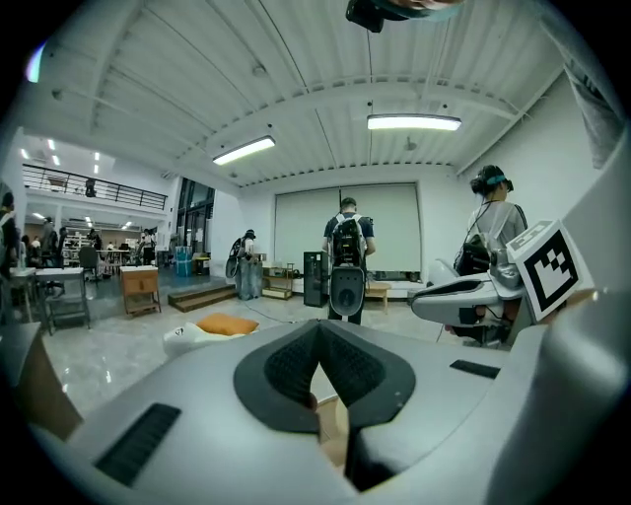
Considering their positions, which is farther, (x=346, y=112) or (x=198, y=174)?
(x=198, y=174)

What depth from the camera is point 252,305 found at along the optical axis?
106.46 inches

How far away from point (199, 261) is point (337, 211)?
441.0 cm

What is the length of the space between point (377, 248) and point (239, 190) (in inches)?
158.40

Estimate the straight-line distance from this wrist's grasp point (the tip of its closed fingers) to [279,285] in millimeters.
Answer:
3552

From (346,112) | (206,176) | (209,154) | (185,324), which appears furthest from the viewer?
(206,176)

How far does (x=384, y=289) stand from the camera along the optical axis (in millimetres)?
2485

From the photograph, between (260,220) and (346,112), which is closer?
(346,112)

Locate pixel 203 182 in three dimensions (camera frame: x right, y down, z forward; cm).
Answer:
(-263.2, -154.0, 279.3)

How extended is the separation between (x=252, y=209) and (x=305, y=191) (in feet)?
4.956

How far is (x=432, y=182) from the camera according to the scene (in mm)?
2623

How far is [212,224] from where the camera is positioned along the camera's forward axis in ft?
13.890

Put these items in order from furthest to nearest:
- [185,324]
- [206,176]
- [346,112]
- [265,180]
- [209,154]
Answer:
[265,180] → [206,176] → [209,154] → [346,112] → [185,324]

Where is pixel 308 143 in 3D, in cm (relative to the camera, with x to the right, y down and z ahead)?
(-15.7, -185.4, 228.4)

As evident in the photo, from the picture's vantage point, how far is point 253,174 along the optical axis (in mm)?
3229

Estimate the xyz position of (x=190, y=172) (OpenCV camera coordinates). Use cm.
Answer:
(-270.0, -165.2, 239.9)

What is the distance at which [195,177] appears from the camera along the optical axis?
255.4cm

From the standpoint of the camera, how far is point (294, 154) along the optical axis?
8.491ft

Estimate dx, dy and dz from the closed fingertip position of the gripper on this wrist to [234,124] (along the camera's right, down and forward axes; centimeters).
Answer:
(-122.0, -187.7, 151.7)

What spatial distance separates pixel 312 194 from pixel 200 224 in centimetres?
413.8

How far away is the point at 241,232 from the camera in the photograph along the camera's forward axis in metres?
3.906

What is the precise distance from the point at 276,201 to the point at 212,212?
99.27 inches

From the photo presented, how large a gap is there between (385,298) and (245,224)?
385.8 cm

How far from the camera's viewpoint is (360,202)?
325.0 centimetres

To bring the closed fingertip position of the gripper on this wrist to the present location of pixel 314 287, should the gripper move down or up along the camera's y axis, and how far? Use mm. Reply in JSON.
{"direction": "down", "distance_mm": 676}

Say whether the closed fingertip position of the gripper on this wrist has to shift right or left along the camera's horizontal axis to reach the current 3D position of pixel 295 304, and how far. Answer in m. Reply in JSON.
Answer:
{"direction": "left", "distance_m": 0.451}

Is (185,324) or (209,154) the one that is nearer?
(185,324)
